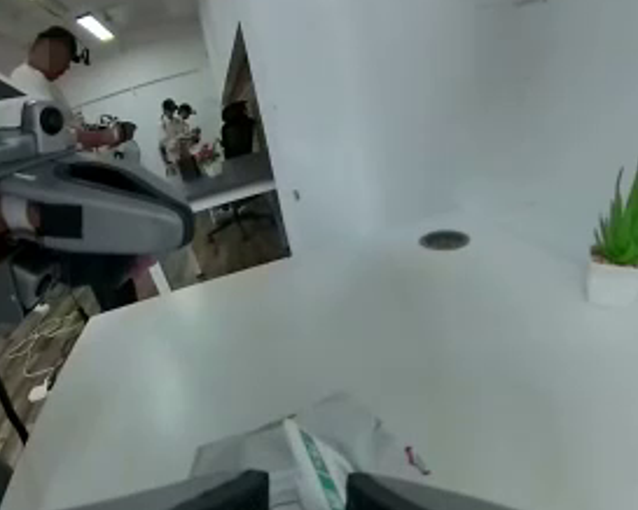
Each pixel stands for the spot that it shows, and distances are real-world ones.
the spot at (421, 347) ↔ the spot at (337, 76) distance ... 0.792 meters.
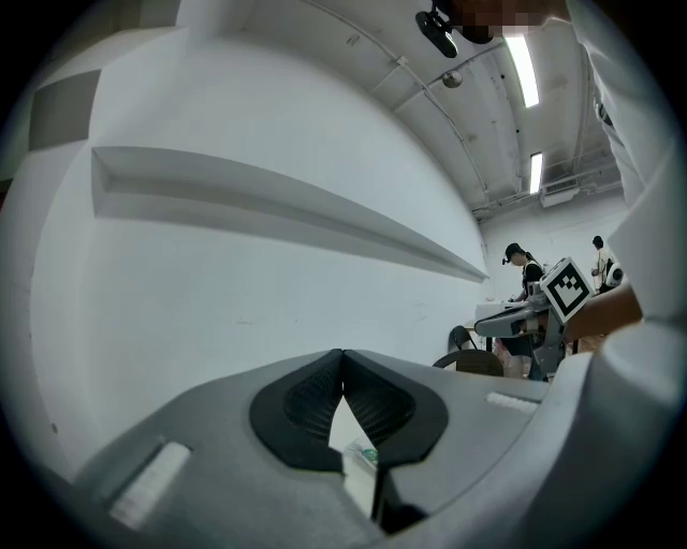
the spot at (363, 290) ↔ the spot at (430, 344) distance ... 0.819 meters.
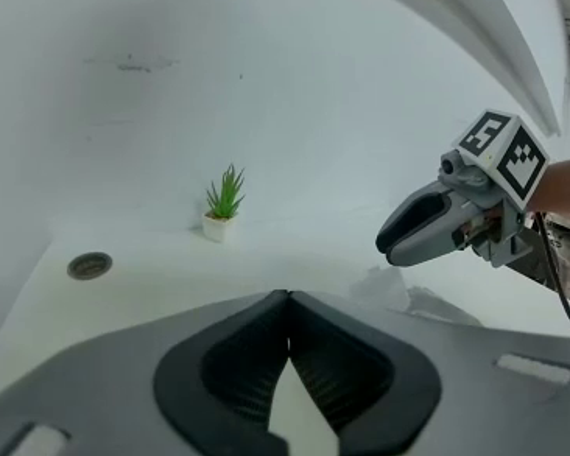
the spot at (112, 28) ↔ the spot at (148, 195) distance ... 0.282 meters.
